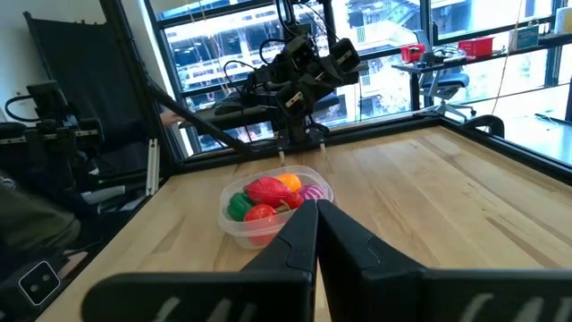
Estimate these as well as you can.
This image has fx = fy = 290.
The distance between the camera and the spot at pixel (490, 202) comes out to 0.41 m.
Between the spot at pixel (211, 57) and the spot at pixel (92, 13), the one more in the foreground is the spot at pixel (92, 13).
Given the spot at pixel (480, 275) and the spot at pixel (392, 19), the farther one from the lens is the spot at pixel (392, 19).
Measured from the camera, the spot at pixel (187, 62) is 3.49 m away.
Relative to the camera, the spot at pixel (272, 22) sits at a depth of 3.30 m.
